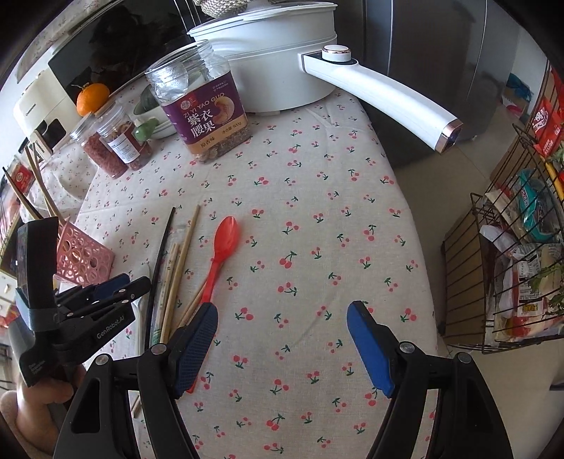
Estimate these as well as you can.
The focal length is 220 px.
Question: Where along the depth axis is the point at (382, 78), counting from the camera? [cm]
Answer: Approx. 15.3 centimetres.

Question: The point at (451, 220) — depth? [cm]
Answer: Approx. 50.3 centimetres.

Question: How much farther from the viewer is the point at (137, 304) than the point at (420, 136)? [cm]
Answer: Approx. 5.4 centimetres.

